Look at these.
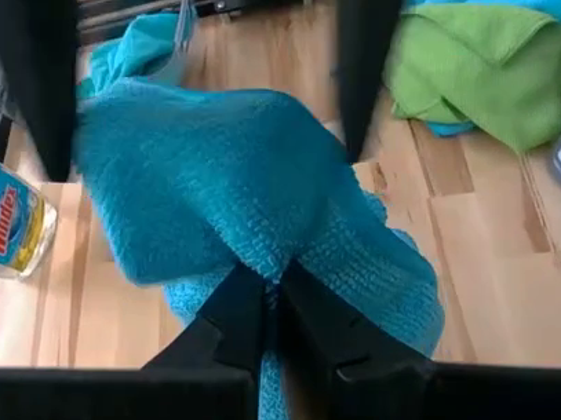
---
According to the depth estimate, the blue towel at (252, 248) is 10 centimetres from the camera.
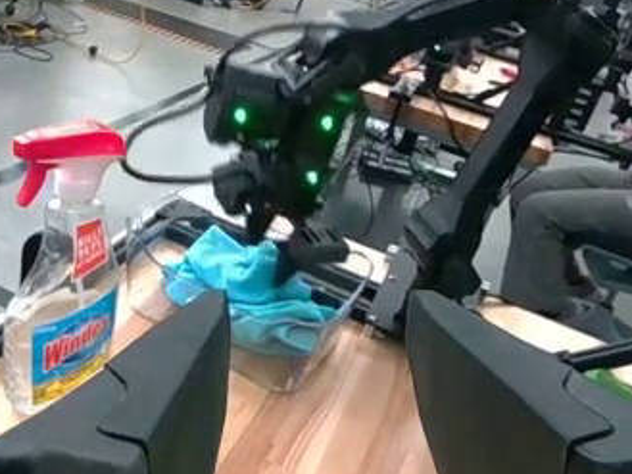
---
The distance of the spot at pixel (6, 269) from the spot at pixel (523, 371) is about 224 centimetres.
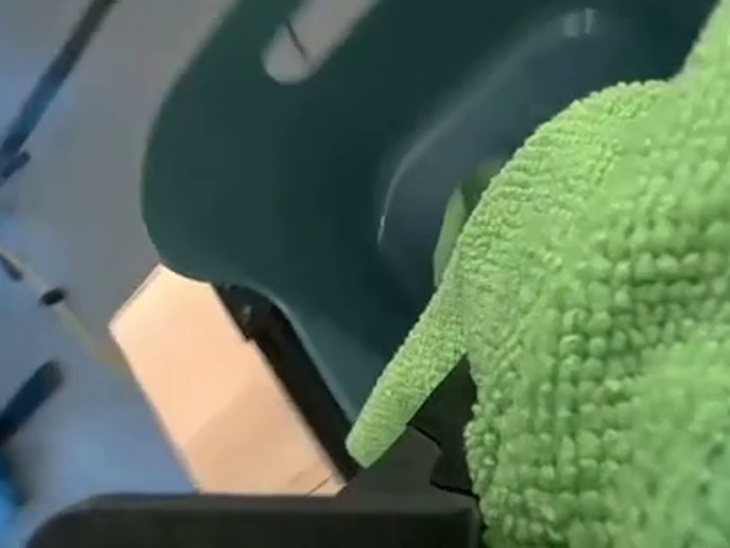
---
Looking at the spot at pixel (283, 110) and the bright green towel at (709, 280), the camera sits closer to the bright green towel at (709, 280).
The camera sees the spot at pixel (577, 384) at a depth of 6 centimetres.
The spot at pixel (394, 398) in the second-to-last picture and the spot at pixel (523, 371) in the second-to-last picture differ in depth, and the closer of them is the spot at pixel (523, 371) in the second-to-last picture.
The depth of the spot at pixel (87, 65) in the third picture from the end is 59 centimetres.
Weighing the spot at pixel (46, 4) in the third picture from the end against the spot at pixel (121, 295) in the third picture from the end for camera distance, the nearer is the spot at pixel (46, 4) in the third picture from the end.
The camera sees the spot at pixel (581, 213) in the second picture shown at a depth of 203 centimetres.
